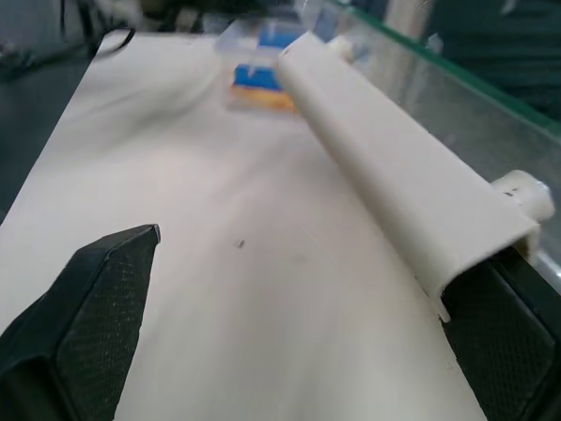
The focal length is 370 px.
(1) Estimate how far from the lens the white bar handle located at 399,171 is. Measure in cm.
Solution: 8.9 cm
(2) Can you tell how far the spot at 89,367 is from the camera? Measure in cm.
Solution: 6.2 cm
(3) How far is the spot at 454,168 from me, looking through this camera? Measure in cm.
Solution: 8.2 cm
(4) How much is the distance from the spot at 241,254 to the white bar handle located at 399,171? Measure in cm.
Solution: 14.9 cm
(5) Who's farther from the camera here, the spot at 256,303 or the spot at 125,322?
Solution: the spot at 256,303
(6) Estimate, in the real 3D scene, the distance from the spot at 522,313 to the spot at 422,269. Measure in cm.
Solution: 1.9 cm
